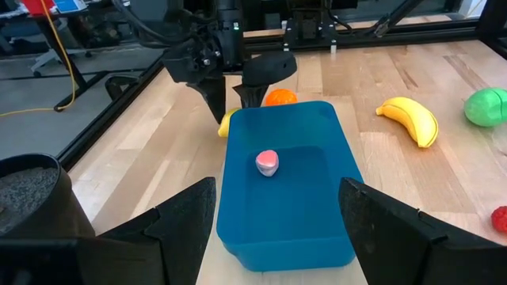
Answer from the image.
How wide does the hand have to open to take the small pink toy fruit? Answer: Looks like 1.1 inches.
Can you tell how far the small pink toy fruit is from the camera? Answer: It's roughly 12.2 inches from the lens.
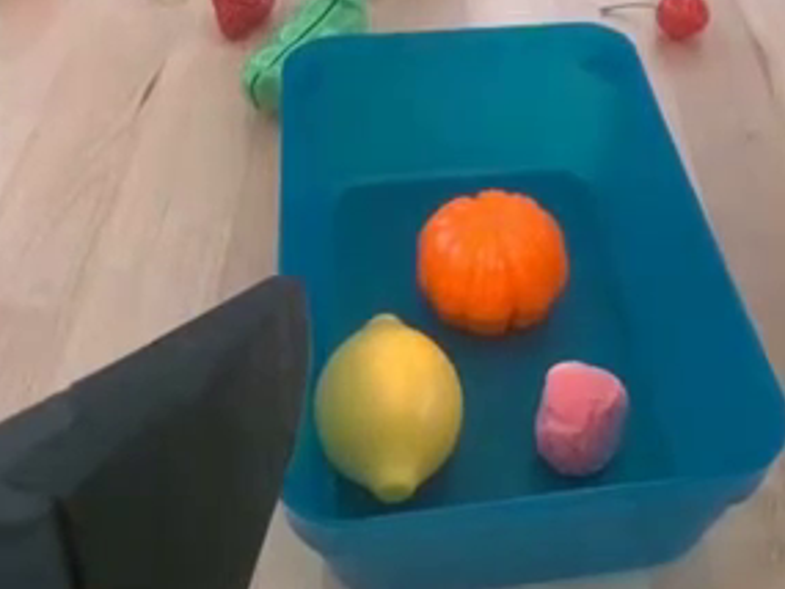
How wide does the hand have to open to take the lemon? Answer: Looks like 1.7 inches.
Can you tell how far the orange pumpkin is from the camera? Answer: It's roughly 11.7 inches from the lens.
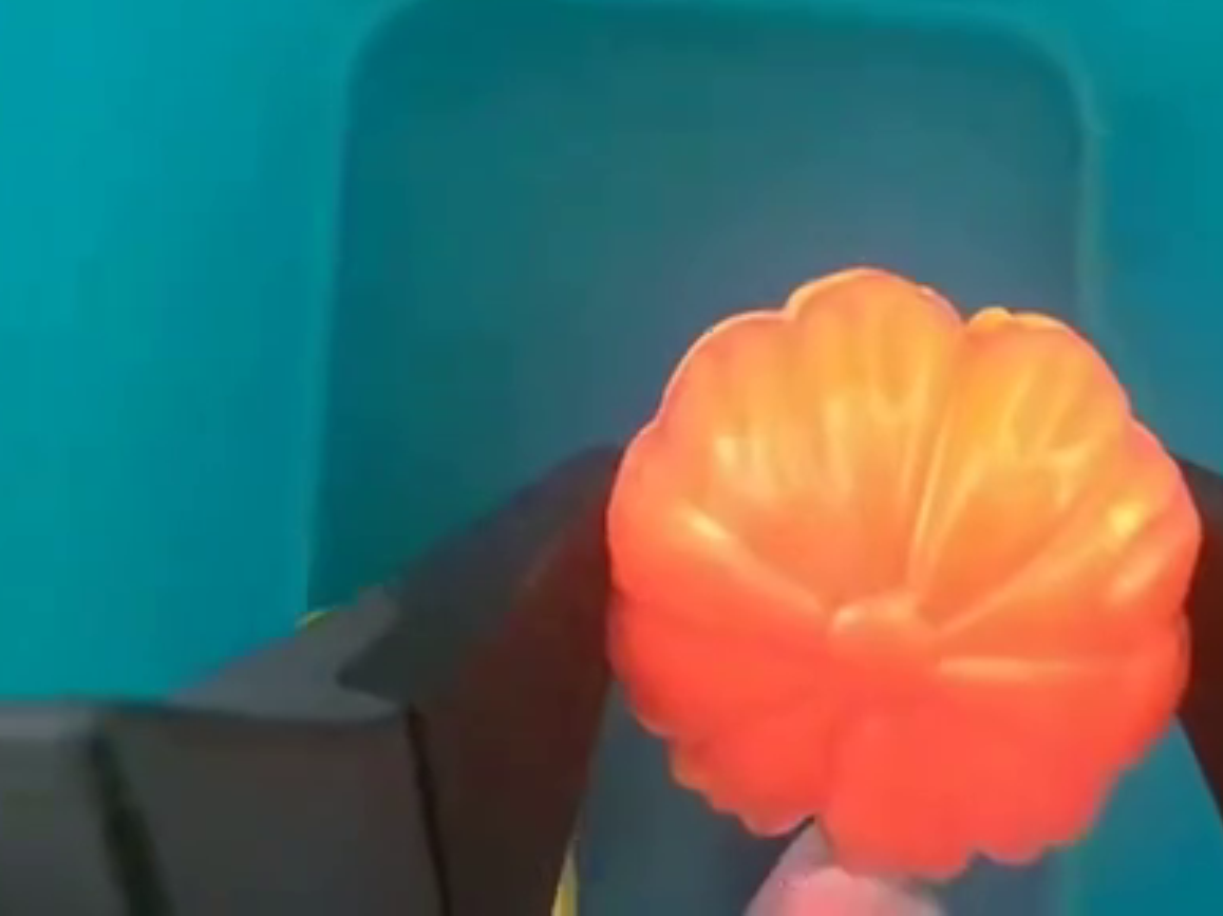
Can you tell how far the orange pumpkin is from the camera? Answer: It's roughly 3.3 inches from the lens.
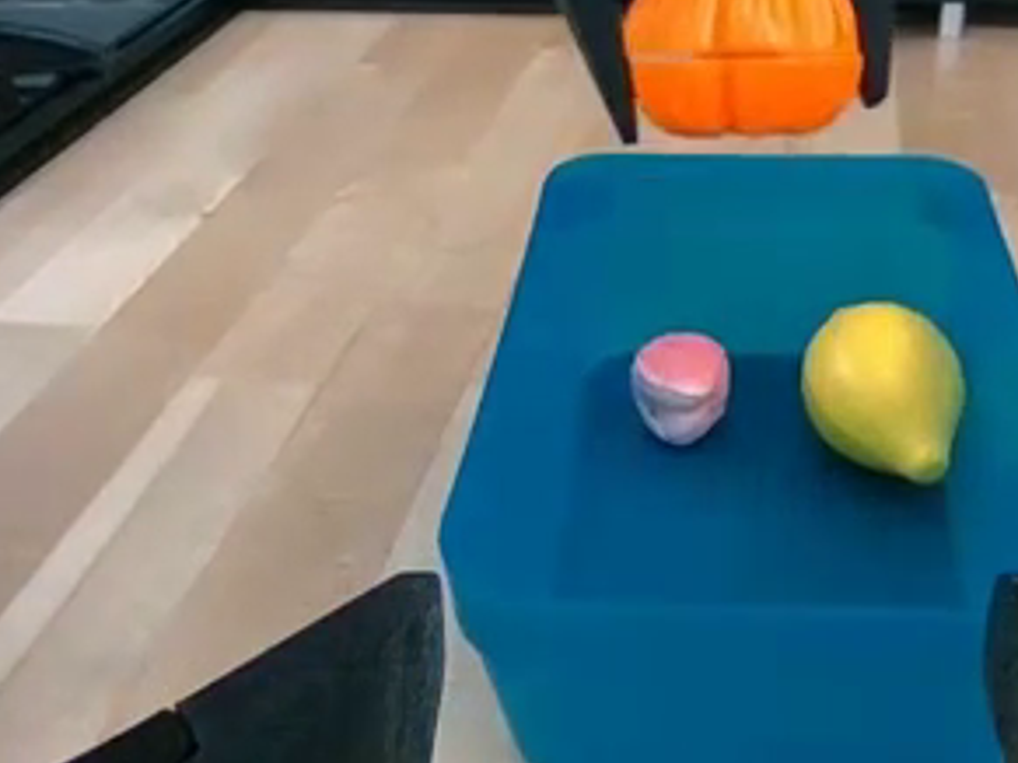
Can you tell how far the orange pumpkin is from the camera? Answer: It's roughly 9.2 inches from the lens.
